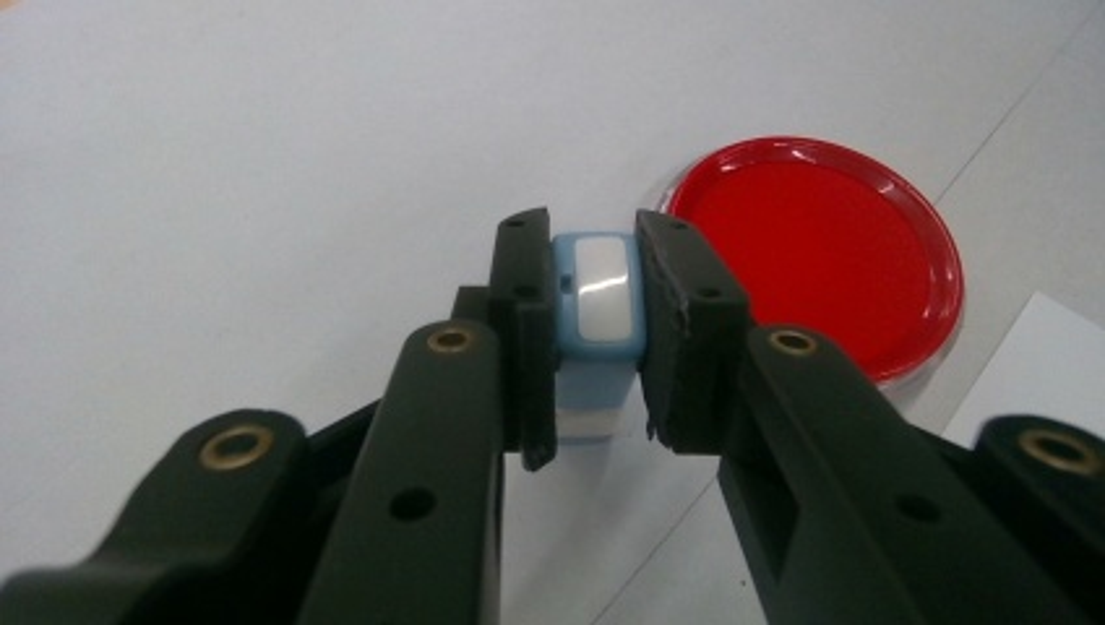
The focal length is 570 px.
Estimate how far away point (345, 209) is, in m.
0.167
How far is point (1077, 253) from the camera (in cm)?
15.9
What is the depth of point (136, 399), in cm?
13.9
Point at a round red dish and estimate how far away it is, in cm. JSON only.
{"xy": [827, 233], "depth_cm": 14.7}
